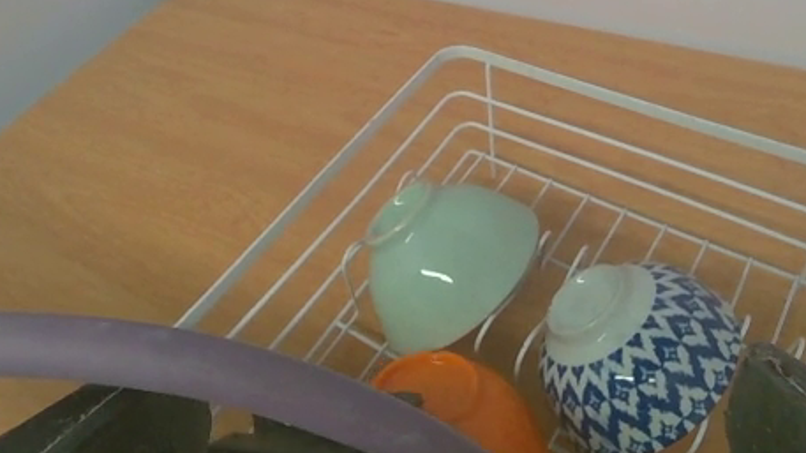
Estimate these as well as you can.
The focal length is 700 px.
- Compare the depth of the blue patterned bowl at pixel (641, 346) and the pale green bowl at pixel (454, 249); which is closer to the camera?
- The blue patterned bowl
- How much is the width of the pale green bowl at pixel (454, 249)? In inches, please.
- Approximately 3.8 in
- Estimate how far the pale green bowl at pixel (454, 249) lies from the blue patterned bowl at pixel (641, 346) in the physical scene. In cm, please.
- Approximately 11.3 cm
